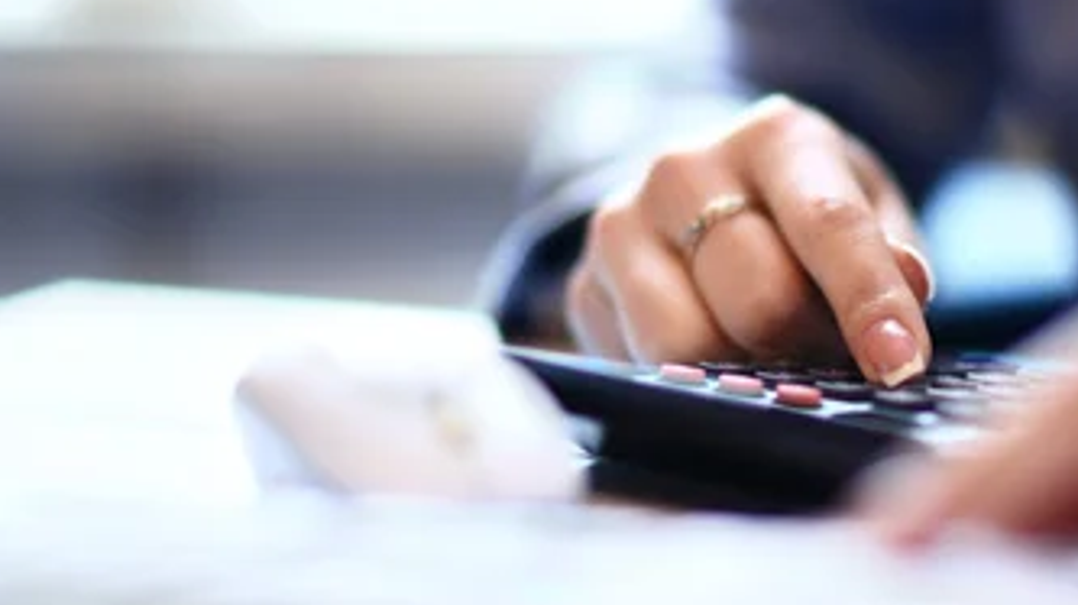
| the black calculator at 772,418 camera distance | 73.0 cm |
